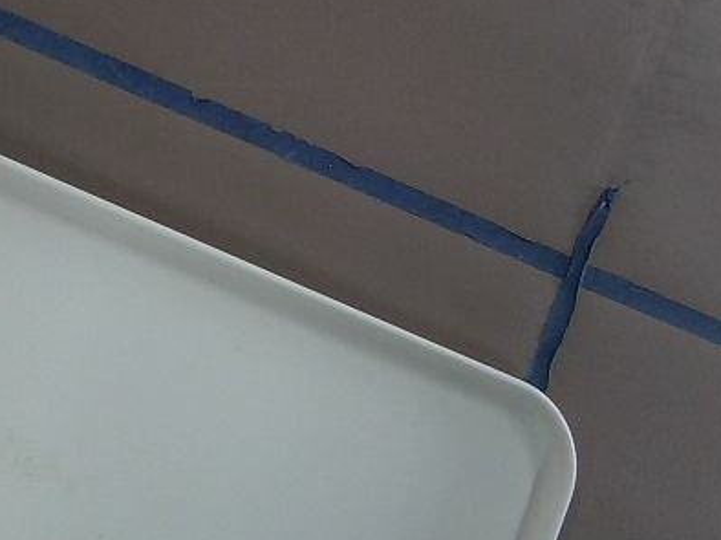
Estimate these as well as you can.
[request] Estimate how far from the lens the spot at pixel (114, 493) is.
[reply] About 30.8 centimeters
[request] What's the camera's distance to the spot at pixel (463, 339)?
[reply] About 33.7 centimeters
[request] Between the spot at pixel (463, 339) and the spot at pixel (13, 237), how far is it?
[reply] About 17.2 centimeters
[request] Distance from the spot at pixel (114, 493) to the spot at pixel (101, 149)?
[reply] About 12.4 centimeters
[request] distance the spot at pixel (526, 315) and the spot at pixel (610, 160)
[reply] About 7.5 centimeters
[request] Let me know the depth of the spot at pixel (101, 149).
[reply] About 31.1 centimeters
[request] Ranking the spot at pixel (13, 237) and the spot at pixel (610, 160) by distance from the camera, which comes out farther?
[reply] The spot at pixel (610, 160)
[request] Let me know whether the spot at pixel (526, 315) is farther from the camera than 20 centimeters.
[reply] Yes
